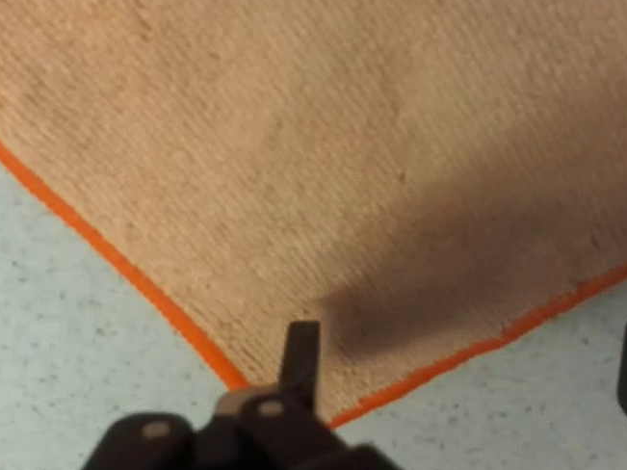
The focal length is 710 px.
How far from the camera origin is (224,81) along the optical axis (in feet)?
0.499

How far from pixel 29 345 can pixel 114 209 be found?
5.1 centimetres

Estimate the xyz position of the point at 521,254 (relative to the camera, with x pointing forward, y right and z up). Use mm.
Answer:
(170, 50, -5)

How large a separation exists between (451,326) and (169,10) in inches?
3.99

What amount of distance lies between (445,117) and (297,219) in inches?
1.63

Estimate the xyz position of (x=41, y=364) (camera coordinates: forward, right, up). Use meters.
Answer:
(0.194, -0.074, -0.036)

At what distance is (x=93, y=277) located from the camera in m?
0.179

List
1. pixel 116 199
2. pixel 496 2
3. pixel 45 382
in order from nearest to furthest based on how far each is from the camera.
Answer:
pixel 496 2, pixel 116 199, pixel 45 382

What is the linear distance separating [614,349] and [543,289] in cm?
2.8

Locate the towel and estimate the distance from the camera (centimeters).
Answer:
[340,162], 16.0 centimeters

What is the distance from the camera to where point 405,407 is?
0.644 ft

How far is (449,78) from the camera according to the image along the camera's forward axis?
0.490ft

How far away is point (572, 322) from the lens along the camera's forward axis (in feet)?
0.586

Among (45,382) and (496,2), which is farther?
(45,382)

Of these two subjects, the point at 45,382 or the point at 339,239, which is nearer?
the point at 339,239

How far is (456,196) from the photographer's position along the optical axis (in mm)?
163

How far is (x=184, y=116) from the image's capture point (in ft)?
0.513

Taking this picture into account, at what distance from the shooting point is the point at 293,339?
148 millimetres
